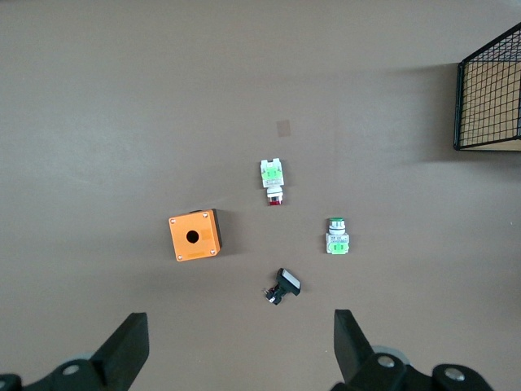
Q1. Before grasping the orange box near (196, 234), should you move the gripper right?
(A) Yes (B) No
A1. B

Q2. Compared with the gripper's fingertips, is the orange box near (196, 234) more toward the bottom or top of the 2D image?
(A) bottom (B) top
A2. B

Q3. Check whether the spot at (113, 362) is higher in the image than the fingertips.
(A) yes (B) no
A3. B

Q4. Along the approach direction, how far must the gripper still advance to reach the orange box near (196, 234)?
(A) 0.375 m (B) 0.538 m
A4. A

